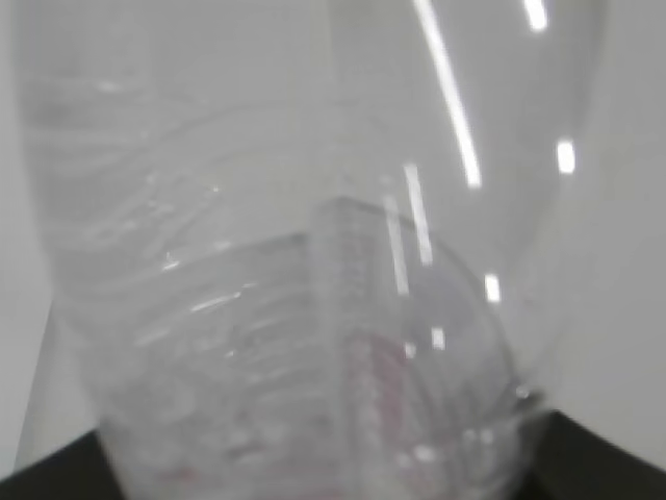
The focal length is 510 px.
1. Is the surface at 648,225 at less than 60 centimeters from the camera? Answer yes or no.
yes
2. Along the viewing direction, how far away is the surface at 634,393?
0.357 meters
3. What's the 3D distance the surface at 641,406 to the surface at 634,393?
0.009 meters
